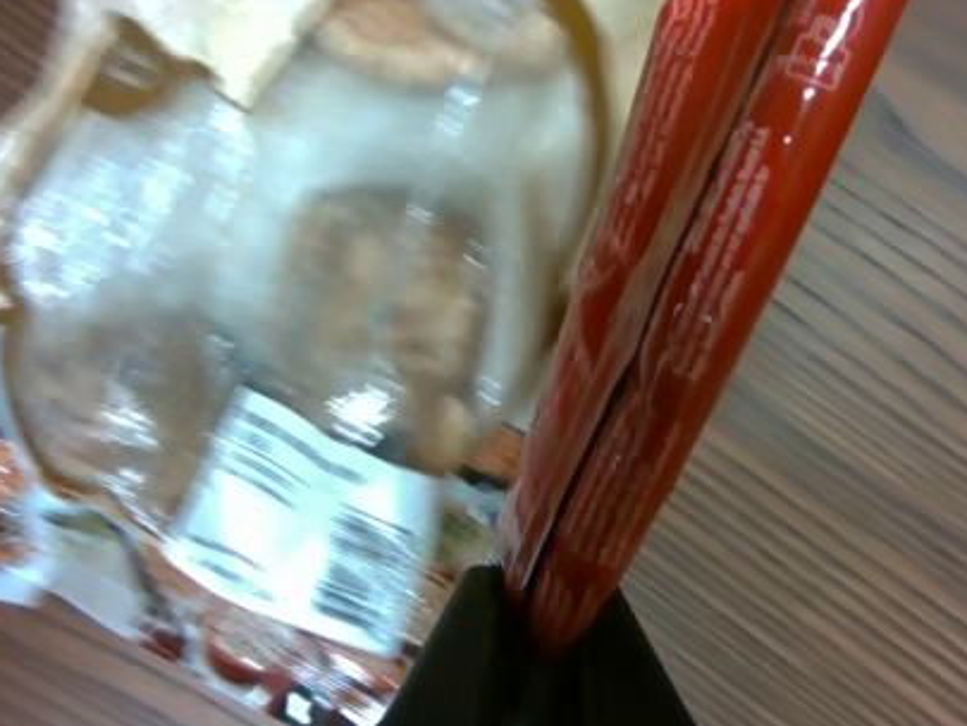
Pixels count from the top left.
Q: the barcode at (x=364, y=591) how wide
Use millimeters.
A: 17 mm
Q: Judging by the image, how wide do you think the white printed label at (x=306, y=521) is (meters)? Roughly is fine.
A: 0.05 m
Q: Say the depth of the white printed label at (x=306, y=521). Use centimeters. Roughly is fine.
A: 16 cm
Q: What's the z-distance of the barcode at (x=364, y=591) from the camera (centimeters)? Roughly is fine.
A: 16 cm
